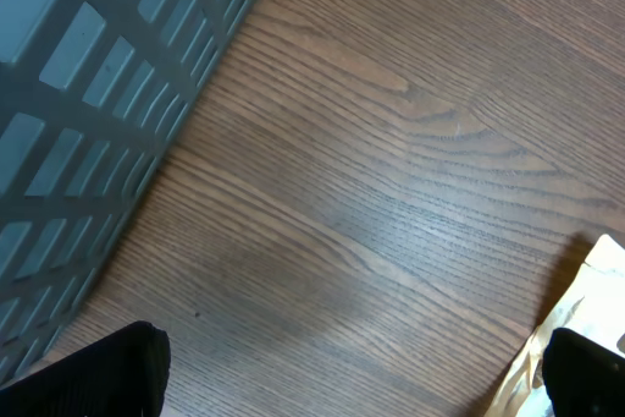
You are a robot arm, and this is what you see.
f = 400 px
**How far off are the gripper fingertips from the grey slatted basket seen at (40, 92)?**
11.8 centimetres

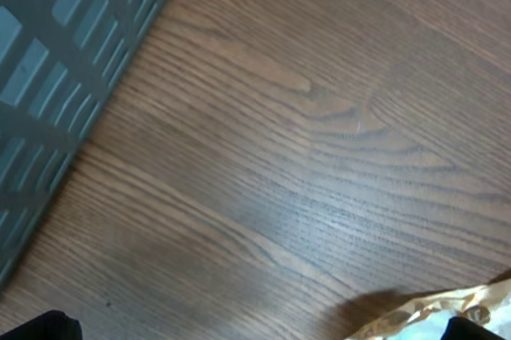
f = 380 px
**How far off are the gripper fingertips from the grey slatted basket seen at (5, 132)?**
13.7 centimetres

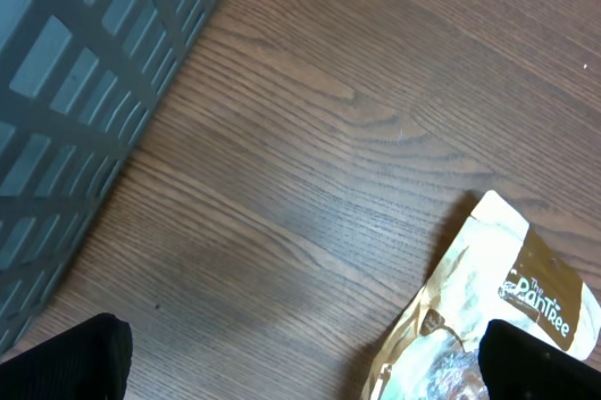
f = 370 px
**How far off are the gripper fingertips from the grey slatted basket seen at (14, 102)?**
11.8 centimetres

